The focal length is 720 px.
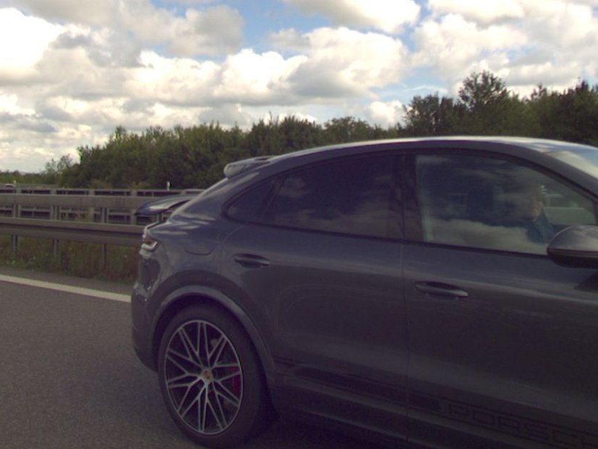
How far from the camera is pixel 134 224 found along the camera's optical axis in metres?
4.09

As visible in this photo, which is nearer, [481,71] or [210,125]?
[481,71]

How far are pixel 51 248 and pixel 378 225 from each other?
1091 centimetres

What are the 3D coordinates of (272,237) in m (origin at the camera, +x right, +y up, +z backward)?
(-0.21, -0.09, -5.51)

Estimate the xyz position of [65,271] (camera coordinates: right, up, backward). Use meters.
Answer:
(-3.85, -0.75, -11.62)

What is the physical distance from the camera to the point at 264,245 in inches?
224

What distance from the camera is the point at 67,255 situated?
1266 cm

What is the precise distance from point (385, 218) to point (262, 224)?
118 cm

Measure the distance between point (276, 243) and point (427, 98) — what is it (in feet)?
174

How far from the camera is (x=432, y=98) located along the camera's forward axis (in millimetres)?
57069

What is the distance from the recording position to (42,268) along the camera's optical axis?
38.9 ft

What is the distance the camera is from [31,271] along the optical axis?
1159 centimetres

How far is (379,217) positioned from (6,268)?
8.90 meters

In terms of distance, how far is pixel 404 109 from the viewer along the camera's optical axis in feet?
187

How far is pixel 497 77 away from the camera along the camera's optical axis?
5326 cm

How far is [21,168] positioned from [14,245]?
330 inches

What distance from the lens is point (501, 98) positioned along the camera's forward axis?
173 feet

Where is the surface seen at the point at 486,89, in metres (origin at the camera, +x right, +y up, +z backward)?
(13.53, 9.58, -53.08)

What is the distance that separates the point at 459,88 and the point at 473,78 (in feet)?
4.03
